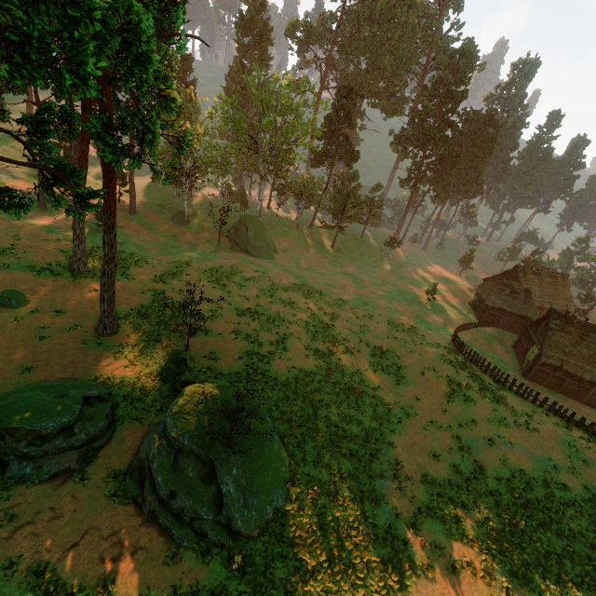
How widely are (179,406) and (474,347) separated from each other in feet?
125

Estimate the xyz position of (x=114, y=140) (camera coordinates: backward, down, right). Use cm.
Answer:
(-1337, -708, -825)

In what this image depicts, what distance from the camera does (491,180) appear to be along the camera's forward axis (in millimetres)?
79688

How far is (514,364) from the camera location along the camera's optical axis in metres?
37.8

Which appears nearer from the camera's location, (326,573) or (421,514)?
(326,573)

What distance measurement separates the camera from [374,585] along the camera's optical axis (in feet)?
42.3

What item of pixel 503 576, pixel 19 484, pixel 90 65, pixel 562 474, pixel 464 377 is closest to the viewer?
pixel 90 65

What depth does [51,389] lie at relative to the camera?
51.7 ft

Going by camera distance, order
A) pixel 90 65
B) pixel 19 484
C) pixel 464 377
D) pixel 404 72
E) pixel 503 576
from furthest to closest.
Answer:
pixel 404 72
pixel 464 377
pixel 503 576
pixel 19 484
pixel 90 65

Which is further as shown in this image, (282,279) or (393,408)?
(282,279)

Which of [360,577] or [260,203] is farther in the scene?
[260,203]

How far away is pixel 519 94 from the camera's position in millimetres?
73750

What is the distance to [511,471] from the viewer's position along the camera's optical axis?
64.0ft

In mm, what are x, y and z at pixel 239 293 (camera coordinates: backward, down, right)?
(-32906, -463, -6427)

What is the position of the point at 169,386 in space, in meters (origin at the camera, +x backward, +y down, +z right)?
(-19.22, 5.74, -8.26)

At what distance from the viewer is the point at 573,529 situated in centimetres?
1720

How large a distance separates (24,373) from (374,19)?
241 ft

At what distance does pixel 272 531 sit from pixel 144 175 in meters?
76.1

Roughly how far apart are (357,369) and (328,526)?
44.0 ft

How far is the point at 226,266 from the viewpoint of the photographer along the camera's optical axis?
38438 mm

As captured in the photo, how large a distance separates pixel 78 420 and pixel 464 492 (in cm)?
2131

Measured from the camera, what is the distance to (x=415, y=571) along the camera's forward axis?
1364cm

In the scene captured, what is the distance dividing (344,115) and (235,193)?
26594mm
